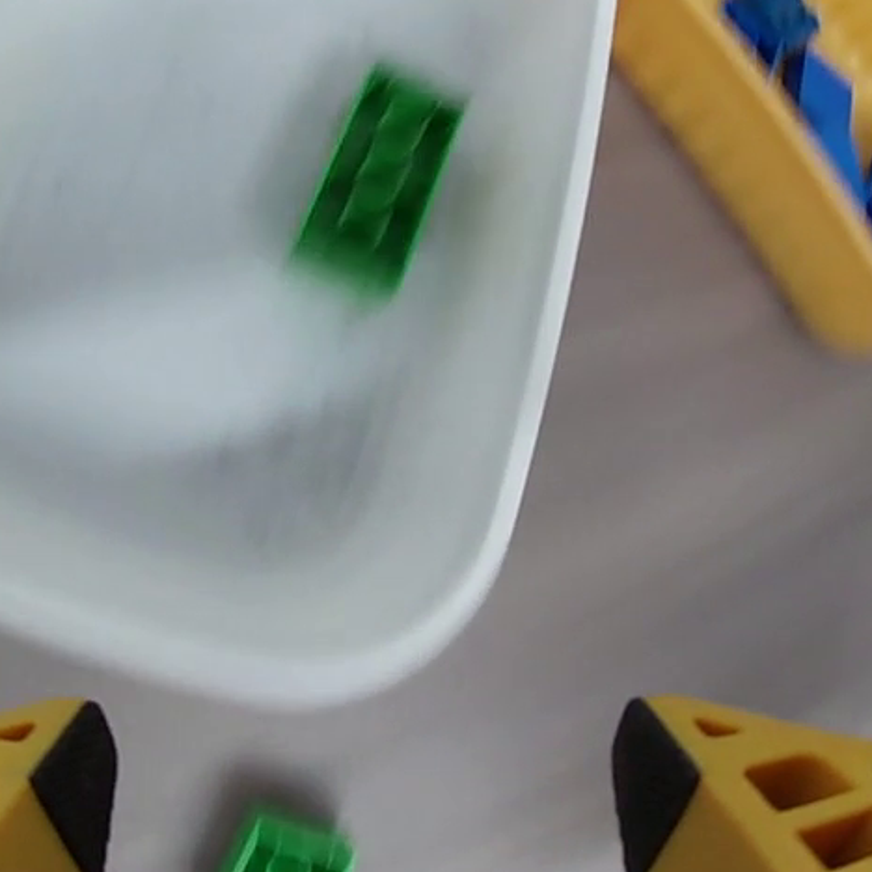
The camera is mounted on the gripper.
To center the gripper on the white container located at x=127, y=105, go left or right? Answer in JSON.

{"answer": "left"}

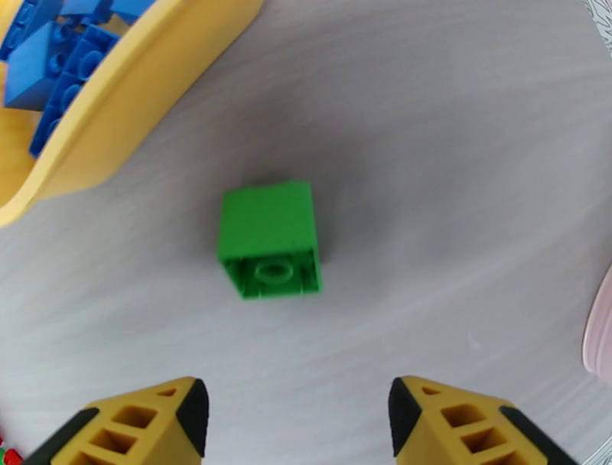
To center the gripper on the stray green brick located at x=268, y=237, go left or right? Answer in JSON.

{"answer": "left"}

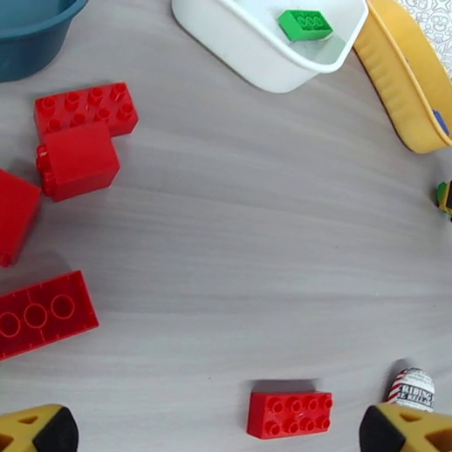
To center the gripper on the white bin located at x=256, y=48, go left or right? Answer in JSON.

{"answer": "right"}

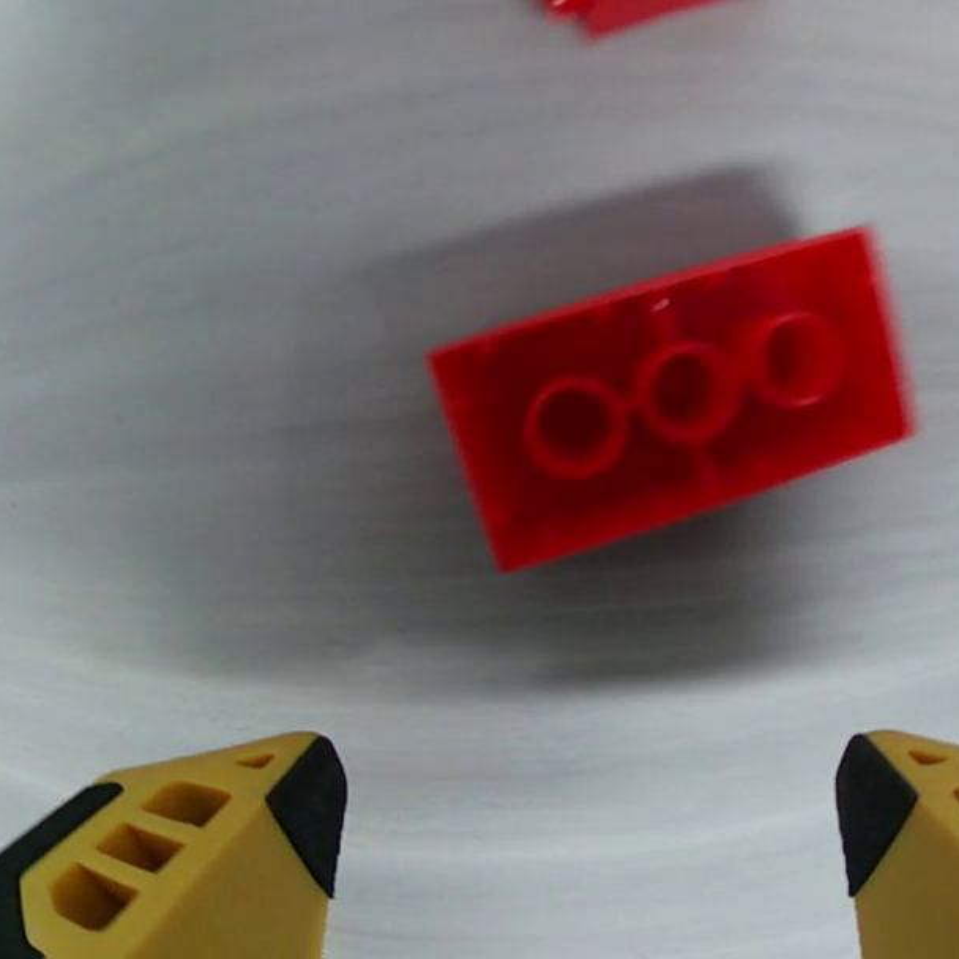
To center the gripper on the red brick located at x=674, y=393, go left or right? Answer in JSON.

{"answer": "right"}

